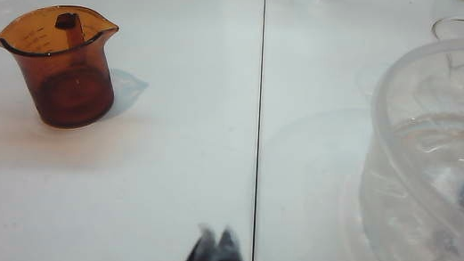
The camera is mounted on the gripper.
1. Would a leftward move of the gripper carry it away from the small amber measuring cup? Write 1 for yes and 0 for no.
0
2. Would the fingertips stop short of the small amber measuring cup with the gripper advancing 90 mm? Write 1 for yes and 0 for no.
1
